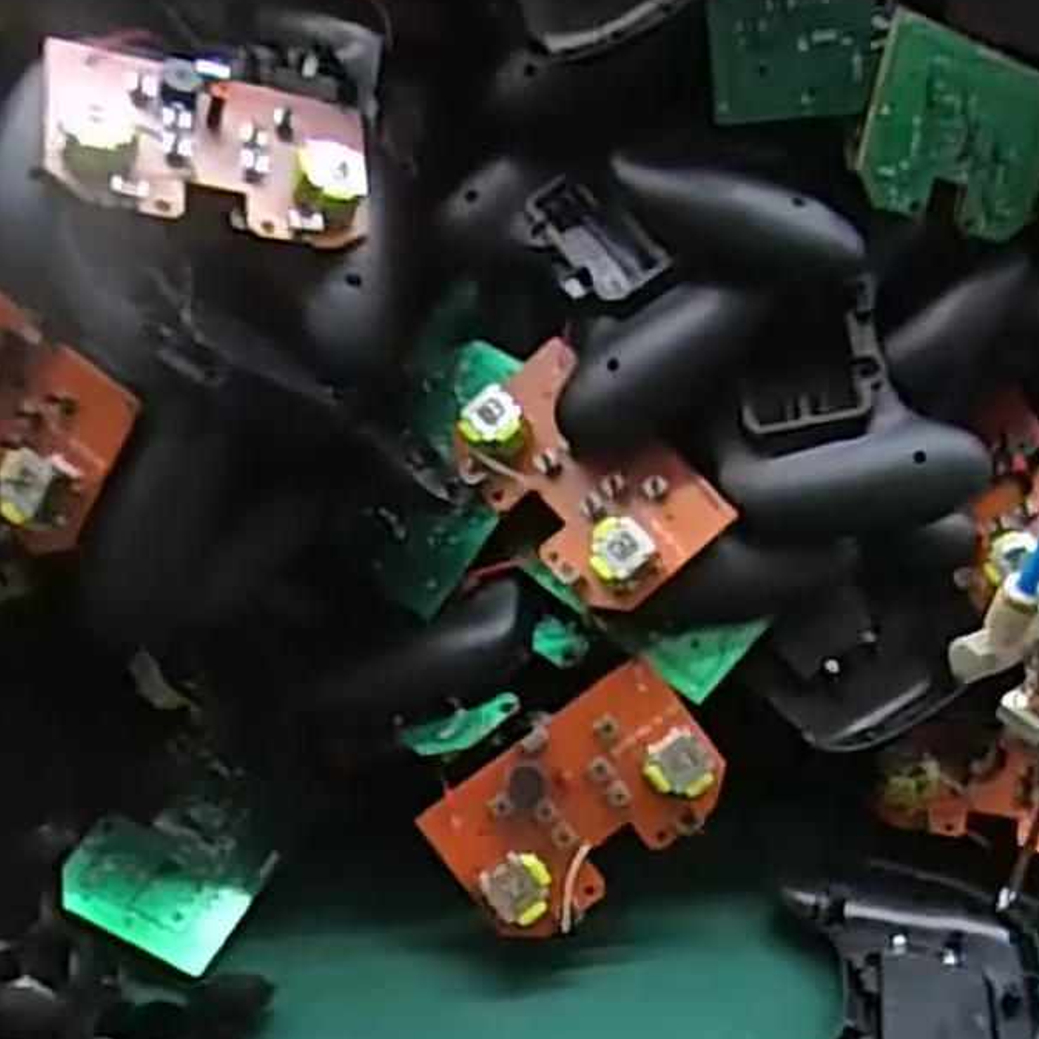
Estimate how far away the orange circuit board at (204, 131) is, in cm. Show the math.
Endpoints: (43, 111), (367, 177)
Real size ≈ 9.7 cm
Apparent size = √((367 − 43)² + (177 − 111)²) = 331 px
Focal length ≈ 1350 px
Depth = focal length × real size ÷ apparent size = 1350 × 9.7 ÷ 331 = 39.6 cm
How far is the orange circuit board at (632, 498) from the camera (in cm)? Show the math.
Endpoints: (486, 387), (671, 580)
Real size ≈ 8.7 cm
Apparent size = √((671 − 486)² + (580 − 387)²) = 267 px
Depth = focal length × real size ÷ apparent size = 1350 × 8.7 ÷ 267 = 44.0 cm
